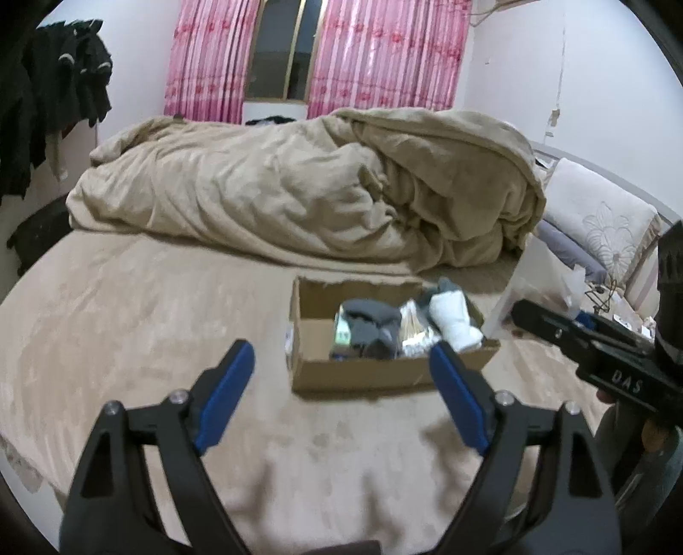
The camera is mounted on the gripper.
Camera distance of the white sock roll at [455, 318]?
It's 291 mm away.
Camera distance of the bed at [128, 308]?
It's 290 mm away.
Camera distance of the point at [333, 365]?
It's 225 mm away.
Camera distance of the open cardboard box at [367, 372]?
It's 242 mm away.
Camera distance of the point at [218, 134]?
It's 577 mm away.
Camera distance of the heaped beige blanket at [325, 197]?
It's 415 mm away.
